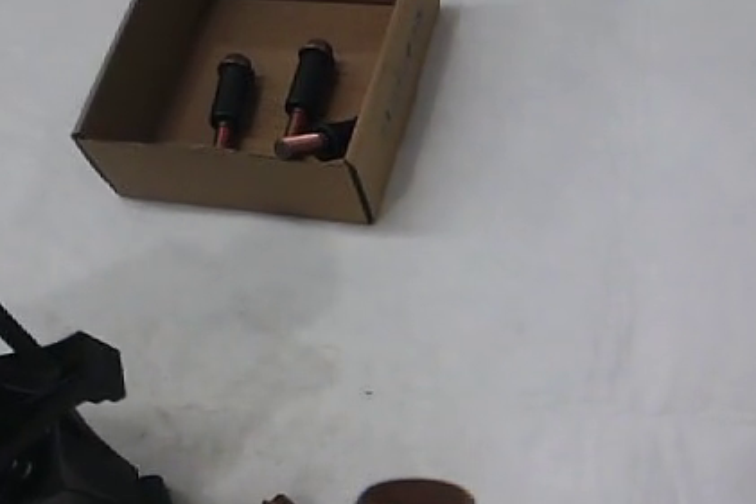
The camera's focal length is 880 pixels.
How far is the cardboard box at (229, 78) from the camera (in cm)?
46.5
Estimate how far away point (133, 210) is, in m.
0.483
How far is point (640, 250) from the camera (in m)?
0.421
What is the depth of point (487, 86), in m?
0.480
